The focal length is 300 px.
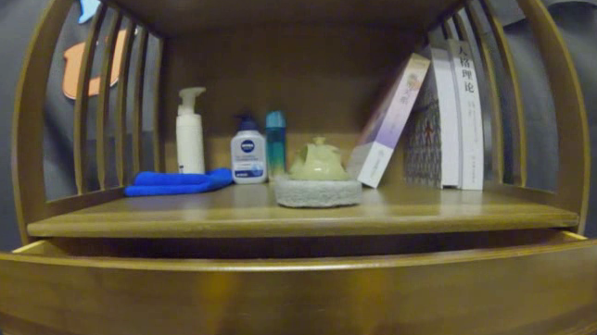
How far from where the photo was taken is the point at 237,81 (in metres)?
0.580

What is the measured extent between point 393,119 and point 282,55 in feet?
1.009

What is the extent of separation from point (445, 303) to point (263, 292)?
93mm

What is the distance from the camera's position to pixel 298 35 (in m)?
0.572

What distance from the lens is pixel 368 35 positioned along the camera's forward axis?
1.857 feet

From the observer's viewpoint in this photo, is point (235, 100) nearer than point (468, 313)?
No

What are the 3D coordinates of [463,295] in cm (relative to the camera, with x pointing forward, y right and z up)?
(12.3, 8.6, -7.0)

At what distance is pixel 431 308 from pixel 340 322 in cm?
4.8

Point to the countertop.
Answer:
(299, 216)

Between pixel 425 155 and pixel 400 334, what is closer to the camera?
pixel 400 334

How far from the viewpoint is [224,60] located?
1.897 feet

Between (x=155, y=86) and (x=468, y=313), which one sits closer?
(x=468, y=313)

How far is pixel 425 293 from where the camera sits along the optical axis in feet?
0.403

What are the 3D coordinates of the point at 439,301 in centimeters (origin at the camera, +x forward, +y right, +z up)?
(12.3, 7.3, -7.3)

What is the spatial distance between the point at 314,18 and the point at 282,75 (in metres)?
0.162

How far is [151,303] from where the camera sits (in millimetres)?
125

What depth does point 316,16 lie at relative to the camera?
1.733 feet

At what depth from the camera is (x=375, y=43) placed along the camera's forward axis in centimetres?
56.7
